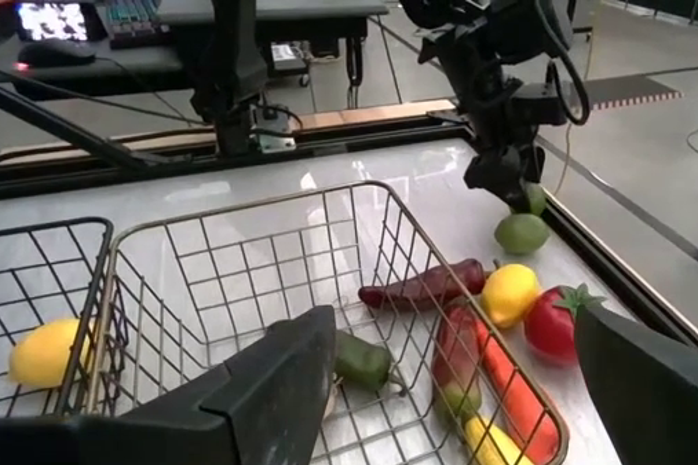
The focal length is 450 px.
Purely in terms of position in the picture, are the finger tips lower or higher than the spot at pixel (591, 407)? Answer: The finger tips are higher in the picture.
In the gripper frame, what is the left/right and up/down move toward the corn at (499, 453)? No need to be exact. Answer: To center the corn at (499, 453) on the tool axis, the gripper moves 4 cm to the right and 16 cm down.
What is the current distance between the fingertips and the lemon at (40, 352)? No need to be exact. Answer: Something like 39 cm.
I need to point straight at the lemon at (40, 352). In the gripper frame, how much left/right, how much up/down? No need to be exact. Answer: Move the gripper 30 cm to the left and 14 cm down.
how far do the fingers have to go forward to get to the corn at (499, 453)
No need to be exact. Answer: 12 cm more.
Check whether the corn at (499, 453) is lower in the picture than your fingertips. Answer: Yes.
